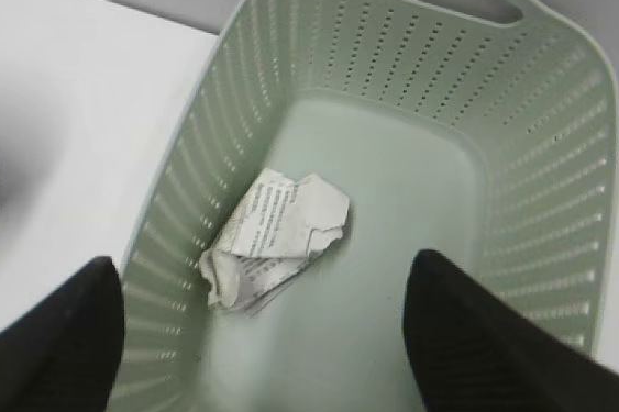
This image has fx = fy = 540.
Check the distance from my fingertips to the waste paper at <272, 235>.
Distance from the claw tips to the waste paper at <272, 235> is estimated at 13.0 cm.

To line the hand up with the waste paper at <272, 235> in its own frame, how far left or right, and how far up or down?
In gripper coordinates, pointing the fingers straight at the waste paper at <272, 235> calls for a shift of 0.4 cm right and 5.3 cm down.

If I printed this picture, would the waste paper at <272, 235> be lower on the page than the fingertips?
No.

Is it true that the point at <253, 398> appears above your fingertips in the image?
No.

